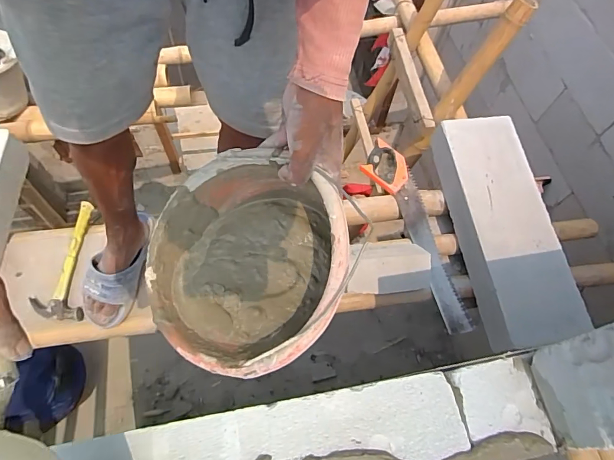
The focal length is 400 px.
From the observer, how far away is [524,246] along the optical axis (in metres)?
0.92

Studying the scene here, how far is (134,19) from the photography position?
0.44 metres

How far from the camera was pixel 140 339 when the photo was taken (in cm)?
249.3

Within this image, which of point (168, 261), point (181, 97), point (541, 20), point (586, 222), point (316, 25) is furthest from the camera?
point (541, 20)

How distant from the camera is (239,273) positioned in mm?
509

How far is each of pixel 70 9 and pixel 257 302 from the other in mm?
371

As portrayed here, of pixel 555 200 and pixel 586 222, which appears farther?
pixel 555 200

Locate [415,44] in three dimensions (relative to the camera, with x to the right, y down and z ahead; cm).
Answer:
(36.1, -61.6, 134.2)

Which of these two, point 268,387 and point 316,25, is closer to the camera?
point 316,25

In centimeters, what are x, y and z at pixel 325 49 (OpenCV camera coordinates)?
(1.6, -15.7, 35.2)

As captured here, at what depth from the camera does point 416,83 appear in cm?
128.8

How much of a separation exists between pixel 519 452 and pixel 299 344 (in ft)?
0.81

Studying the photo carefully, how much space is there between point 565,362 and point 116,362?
2.50m

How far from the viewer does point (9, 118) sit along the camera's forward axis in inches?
42.61

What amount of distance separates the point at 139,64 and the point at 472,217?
75.6 cm

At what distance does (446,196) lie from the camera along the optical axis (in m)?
1.05

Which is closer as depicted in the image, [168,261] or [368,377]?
[168,261]

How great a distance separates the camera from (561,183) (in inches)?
57.76

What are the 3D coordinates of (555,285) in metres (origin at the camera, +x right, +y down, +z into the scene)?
(0.547, 0.123, 0.889)

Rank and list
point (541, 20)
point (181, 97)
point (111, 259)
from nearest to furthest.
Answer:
point (111, 259)
point (181, 97)
point (541, 20)

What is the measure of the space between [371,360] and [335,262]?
1.99m

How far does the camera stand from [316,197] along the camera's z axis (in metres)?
0.50

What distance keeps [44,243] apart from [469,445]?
0.94 metres
